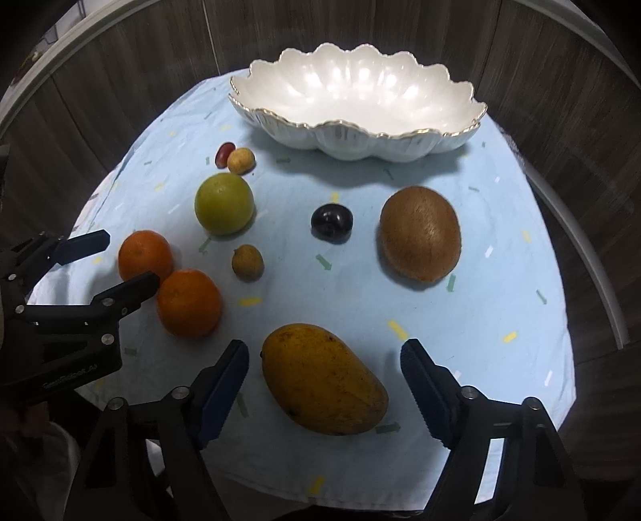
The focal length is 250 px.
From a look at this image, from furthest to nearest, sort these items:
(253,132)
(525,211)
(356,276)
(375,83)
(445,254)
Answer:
(375,83), (253,132), (525,211), (356,276), (445,254)

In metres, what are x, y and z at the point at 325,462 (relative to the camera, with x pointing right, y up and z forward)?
(0.001, -0.108, 0.114)

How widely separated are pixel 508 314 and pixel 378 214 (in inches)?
5.18

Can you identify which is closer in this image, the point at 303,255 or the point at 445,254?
the point at 445,254

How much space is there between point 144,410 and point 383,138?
19.9 cm

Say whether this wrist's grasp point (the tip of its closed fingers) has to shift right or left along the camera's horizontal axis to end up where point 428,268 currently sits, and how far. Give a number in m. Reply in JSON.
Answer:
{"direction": "right", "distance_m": 0.060}

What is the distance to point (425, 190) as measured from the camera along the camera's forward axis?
142mm

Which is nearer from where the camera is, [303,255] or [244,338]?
[244,338]

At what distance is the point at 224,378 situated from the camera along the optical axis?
0.267 feet

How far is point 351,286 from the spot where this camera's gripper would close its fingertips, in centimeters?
4.9

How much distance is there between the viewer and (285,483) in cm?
10.7

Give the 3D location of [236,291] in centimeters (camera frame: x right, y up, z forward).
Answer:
(-6.1, -1.1, 16.4)

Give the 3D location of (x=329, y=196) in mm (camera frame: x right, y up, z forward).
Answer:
(5, 67, 200)

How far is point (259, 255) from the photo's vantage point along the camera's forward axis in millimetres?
161

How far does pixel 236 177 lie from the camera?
0.163m

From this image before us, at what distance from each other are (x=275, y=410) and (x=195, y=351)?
0.066m

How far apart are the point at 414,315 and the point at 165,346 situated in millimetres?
175

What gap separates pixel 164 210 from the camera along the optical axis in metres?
0.199

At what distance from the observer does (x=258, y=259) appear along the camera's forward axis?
0.159m

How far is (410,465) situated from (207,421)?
0.121 m

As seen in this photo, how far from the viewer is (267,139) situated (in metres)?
0.239

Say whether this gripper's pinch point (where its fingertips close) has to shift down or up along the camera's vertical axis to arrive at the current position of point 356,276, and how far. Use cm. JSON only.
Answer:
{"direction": "up", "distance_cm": 3.6}

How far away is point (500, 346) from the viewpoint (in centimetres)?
13.9

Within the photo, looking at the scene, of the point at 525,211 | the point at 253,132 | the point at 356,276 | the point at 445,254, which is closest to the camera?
the point at 445,254

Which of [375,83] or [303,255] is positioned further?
[375,83]

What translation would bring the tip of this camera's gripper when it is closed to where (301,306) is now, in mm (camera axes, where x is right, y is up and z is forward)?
(-16, 17, 30)

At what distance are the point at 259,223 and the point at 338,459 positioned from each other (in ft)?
0.577
